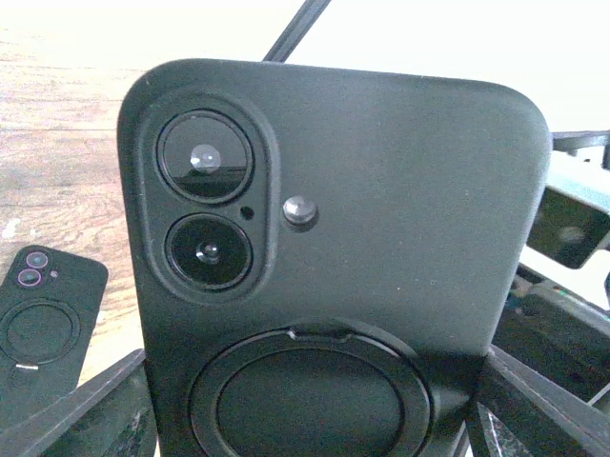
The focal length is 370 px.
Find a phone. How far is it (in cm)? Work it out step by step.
Position in the image: (329, 219)
Edges: (132, 258), (518, 258)
Apparent size = 518 - 132 = 386 px
Real size ≈ 7.3 cm
Depth = focal length * real size / apparent size = 370 * 7.3 / 386 = 7.0 cm
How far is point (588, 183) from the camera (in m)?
0.156
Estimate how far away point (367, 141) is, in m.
0.063
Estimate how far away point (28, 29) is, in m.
0.468
